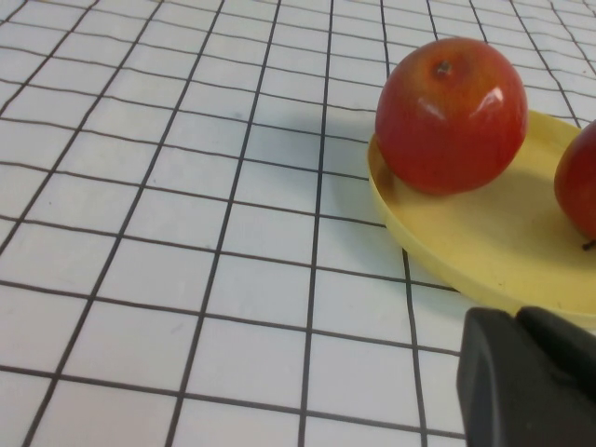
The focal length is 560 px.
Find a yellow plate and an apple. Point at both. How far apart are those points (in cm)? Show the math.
Yellow plate: at (499, 241), depth: about 31.2 cm
Apple: at (452, 120), depth: about 28.0 cm
Offset in the image plane: about 7.0 cm
Depth offset = 31.2 - 28.0 = 3.2 cm
Total distance = sqrt(offset in the image plane^2 + depth offset^2) = sqrt(7.0^2 + 3.2^2) = 7.7 cm
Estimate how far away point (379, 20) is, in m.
0.52
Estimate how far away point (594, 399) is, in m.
0.08
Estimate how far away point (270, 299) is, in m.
0.26
